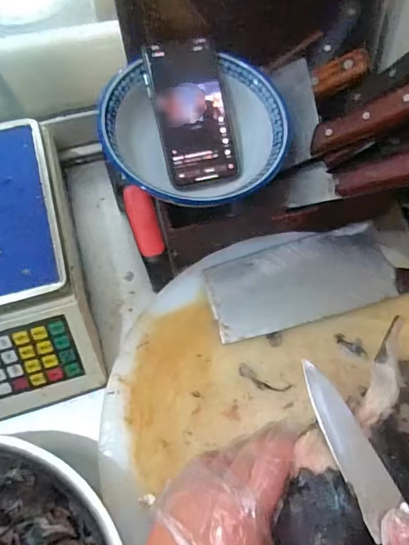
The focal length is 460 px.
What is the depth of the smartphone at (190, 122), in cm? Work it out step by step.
Opposite edges: (177, 41), (206, 184)
Real size across the line of sight ~ 15.7 cm
Size in the image = sqrt((206 - 177)**2 + (184 - 41)**2) = 146 px
Distance from the camera = focal length * real size / size in the image = 460 * 15.7 / 146 = 49.5 cm
